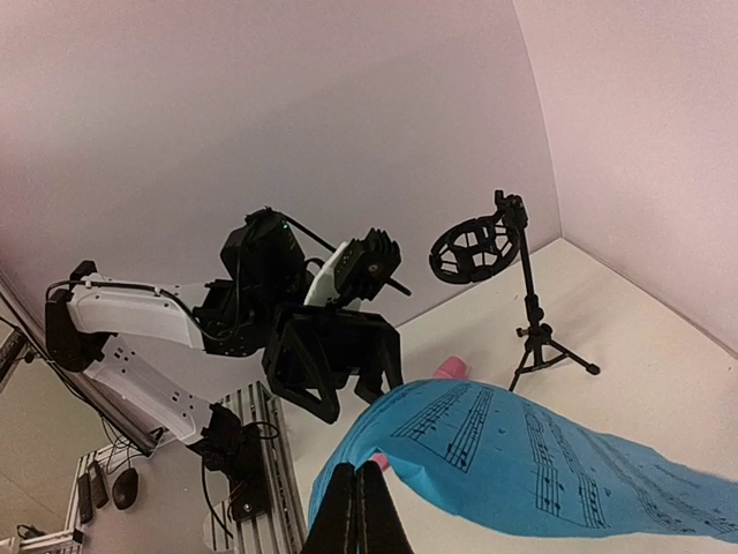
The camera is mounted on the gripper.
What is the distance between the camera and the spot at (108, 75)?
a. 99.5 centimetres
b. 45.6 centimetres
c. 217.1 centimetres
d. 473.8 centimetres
b
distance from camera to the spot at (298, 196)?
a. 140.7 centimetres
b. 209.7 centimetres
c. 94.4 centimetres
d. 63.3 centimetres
d
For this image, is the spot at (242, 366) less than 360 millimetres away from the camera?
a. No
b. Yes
a
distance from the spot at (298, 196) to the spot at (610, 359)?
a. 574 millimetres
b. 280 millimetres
a
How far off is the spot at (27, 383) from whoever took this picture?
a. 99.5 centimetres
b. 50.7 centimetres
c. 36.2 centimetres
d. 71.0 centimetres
a
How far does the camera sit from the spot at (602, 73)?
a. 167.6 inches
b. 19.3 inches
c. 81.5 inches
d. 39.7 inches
b
